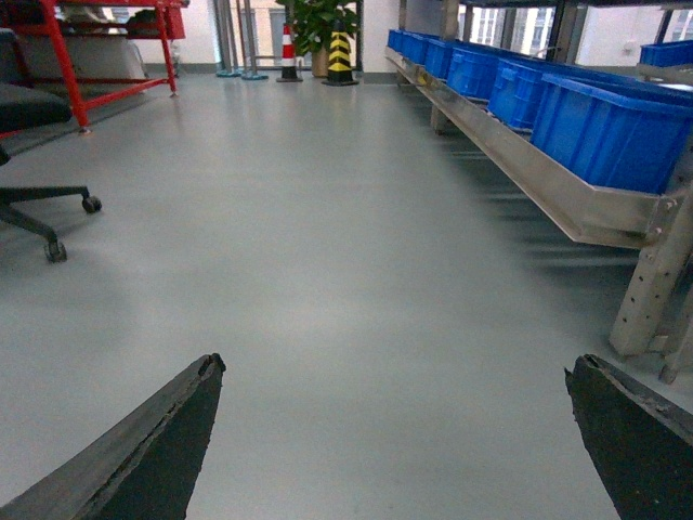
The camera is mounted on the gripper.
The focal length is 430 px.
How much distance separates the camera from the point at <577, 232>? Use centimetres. approx. 82.2 cm
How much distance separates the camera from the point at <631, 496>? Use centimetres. approx. 8.1 cm
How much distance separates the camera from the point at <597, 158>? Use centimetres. approx. 81.4 cm
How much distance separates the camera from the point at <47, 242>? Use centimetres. approx. 139.3 cm
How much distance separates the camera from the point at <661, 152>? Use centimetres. approx. 77.1 cm
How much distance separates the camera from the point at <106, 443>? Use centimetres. approx. 7.3 cm
